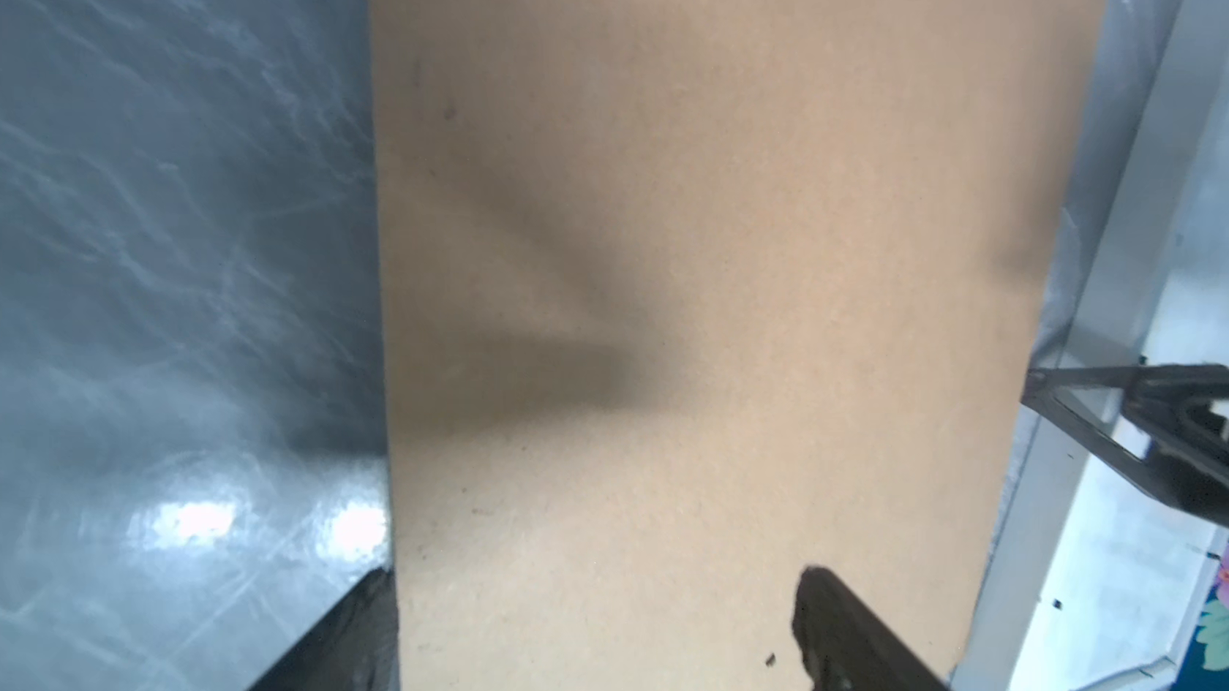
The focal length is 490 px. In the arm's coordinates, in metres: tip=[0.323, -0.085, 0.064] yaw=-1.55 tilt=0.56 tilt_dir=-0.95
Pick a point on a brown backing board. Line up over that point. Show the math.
Brown backing board: at (729, 99)
Where the gripper would land: (526, 492)
Error right in the picture ≈ 0.055 m
Error up in the picture ≈ 0.099 m
Picture right, in the arm's axes = (cos(yaw), sin(yaw)) = (cos(-1.55), sin(-1.55)) = (0.021, -1.000)
Picture up, in the arm's axes = (-sin(yaw), cos(yaw)) = (1.000, 0.021)
Move = error right · picture right + error up · picture up = 0.055 · (0.021, -1.000) + 0.099 · (1.000, 0.021) = (0.100, -0.053) m
Goal = tip + move = (0.323, -0.085) + (0.100, -0.053) = (0.423, -0.138) m
Length of the move = √(0.100² + (-0.053)²) = 0.113 m
Lined up before moving (within 0.02 m)? 0.113 ≥ 0.02, so no
